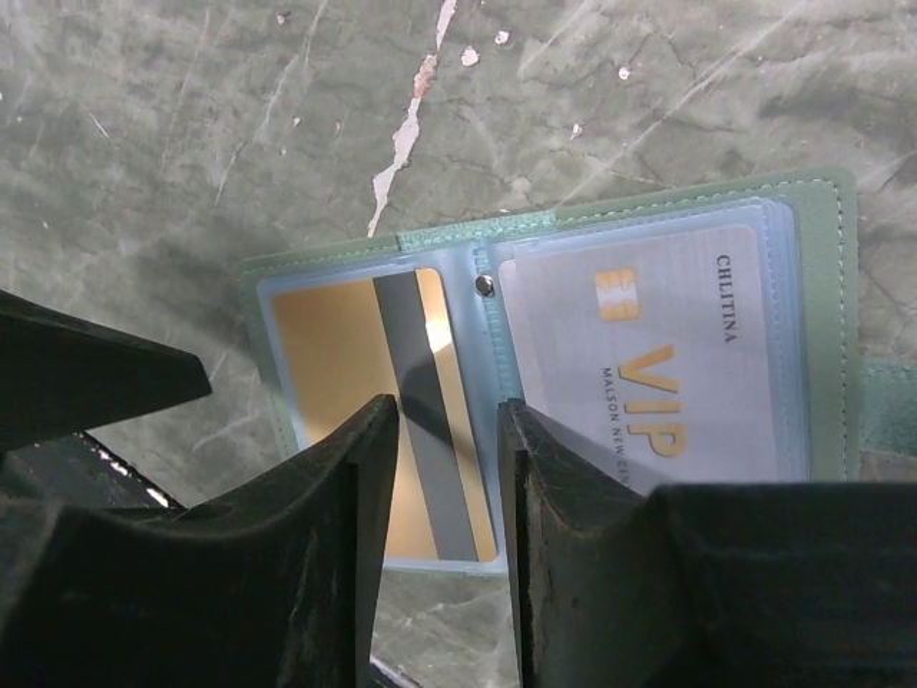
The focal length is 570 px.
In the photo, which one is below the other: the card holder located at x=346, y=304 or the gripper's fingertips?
The gripper's fingertips appear below the card holder located at x=346, y=304 in the photo.

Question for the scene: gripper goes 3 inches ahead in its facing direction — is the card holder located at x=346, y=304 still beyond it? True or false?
False

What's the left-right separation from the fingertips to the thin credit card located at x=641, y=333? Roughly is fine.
Maybe 4 centimetres to the right.

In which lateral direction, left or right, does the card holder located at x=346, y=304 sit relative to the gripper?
Left, I think.

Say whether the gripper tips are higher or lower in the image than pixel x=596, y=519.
The gripper tips are higher in the image.

